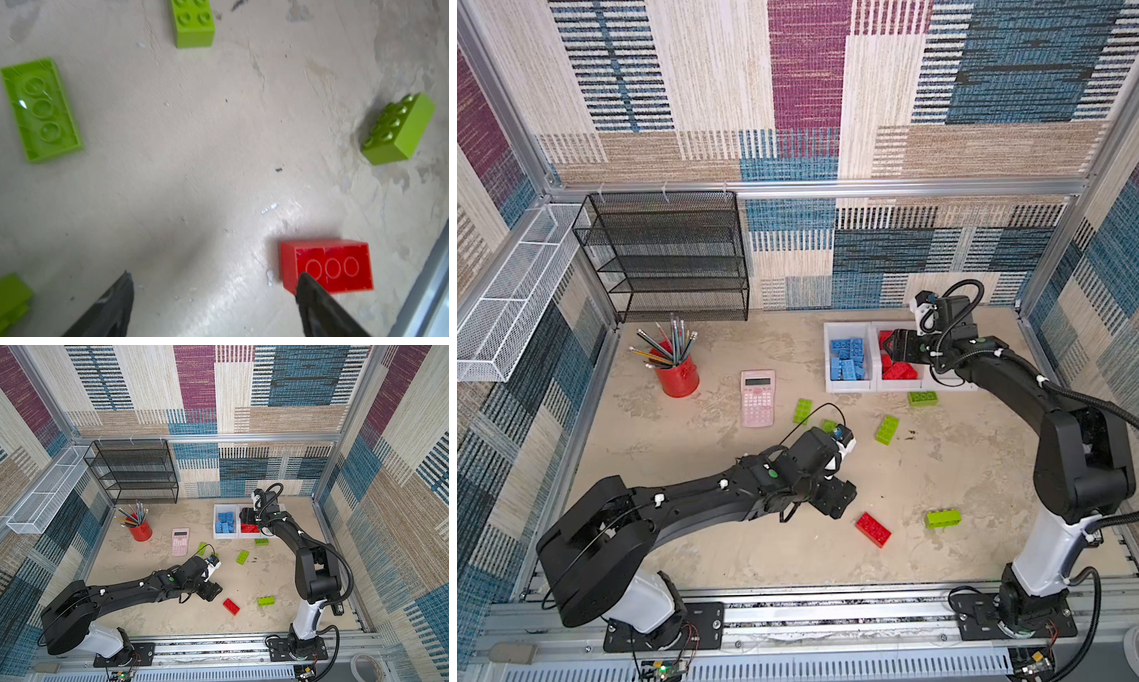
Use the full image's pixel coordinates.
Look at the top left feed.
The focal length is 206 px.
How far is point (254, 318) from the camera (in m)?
0.155
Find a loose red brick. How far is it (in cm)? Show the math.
Location: (333, 266)
Edge pixels: (280, 268), (370, 264)
Size in the image = sqrt((370 - 280)^2 + (268 - 264)^2) = 90 px
True size: about 6.8 cm
Distance from the camera = focal length * true size / size in the image = 206 * 6.8 / 90 = 15.6 cm
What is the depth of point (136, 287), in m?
0.142
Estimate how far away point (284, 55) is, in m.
0.202
